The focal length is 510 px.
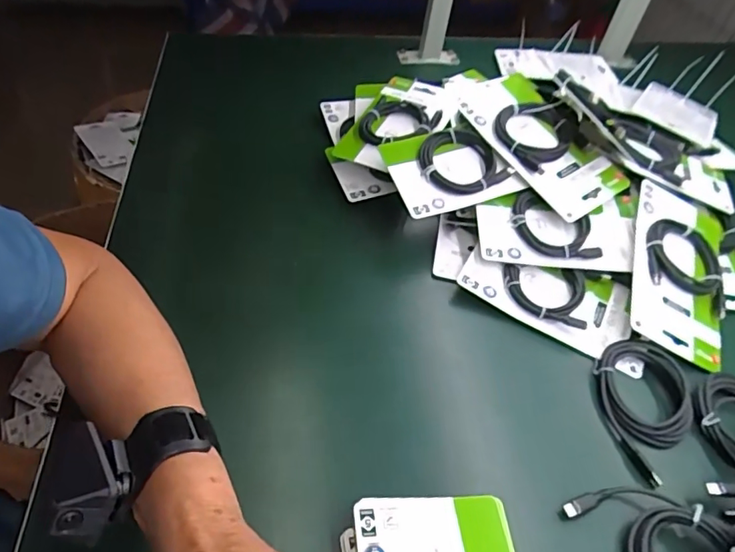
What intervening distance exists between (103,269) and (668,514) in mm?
438

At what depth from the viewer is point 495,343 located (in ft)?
1.593

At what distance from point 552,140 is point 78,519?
0.548m

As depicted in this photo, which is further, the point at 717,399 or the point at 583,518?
the point at 717,399

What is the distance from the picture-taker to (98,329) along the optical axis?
322mm

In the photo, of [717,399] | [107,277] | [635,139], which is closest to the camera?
[107,277]

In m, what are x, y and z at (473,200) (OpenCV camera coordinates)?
(0.108, -0.078, 0.539)

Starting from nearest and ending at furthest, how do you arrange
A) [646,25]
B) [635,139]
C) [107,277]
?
[107,277], [635,139], [646,25]

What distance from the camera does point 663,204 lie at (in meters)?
0.556

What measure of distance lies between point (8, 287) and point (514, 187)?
45.7 centimetres

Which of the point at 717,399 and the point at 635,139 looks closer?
the point at 717,399

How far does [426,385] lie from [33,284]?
12.41 inches

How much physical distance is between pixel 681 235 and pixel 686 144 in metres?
0.183

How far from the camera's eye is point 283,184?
663 mm

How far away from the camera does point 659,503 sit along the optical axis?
15.14 inches

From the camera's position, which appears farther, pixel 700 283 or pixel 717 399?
pixel 700 283

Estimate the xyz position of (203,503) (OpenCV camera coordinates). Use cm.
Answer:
(-8.0, 11.1, 24.3)

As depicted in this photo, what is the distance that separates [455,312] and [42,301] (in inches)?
13.94

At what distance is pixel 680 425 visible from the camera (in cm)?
42.8

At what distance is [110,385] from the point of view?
1.000 ft

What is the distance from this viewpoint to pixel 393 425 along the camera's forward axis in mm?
443

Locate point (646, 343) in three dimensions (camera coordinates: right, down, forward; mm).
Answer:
(252, 61, 488)

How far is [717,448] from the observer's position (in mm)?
436
